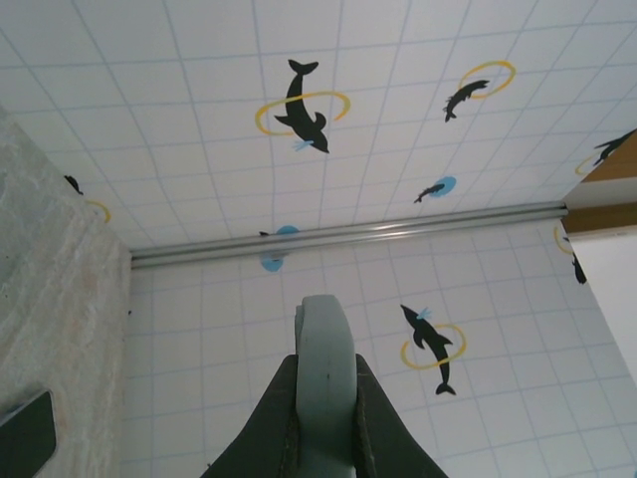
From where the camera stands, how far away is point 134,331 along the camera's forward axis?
74.3 centimetres

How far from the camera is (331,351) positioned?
82 millimetres

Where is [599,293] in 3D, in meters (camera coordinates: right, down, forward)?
(0.914, 0.169, 1.249)

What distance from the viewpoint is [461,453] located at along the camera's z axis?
0.685m

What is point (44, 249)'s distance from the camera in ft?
1.495

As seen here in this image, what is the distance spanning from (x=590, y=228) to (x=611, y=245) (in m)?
0.163

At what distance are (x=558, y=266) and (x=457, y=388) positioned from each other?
368 millimetres

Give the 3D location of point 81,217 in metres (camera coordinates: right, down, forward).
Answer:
(-0.340, -0.034, 0.556)

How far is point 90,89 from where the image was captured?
437 millimetres

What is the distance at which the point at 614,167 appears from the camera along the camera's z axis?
50.19 inches

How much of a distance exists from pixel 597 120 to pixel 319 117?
1.572ft

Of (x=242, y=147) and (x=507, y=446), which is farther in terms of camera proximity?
(x=507, y=446)

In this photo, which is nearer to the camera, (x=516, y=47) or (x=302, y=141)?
(x=516, y=47)

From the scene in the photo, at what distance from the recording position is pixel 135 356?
723 millimetres

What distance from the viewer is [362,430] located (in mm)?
61

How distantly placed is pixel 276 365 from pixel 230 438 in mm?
144

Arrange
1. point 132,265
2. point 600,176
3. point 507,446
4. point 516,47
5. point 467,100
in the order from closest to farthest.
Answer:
1. point 516,47
2. point 467,100
3. point 507,446
4. point 132,265
5. point 600,176

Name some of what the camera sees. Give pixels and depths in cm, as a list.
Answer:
- teal phone case [324, 349]: 8.3 cm
